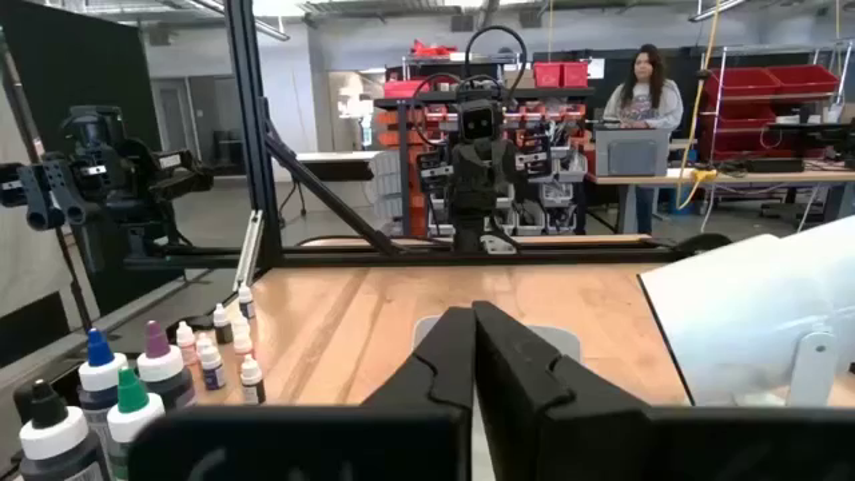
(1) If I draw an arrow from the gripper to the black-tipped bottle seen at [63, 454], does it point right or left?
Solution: Left.
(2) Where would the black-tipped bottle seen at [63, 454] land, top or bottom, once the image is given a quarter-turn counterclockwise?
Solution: Bottom.
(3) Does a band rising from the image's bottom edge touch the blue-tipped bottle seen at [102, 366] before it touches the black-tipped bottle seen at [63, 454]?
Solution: No.
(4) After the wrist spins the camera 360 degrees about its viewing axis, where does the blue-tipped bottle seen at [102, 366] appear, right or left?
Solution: Left.
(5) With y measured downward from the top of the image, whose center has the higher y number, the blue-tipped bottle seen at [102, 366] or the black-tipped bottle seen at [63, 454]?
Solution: The black-tipped bottle.
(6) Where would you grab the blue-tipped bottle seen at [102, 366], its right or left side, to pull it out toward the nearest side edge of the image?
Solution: Left.
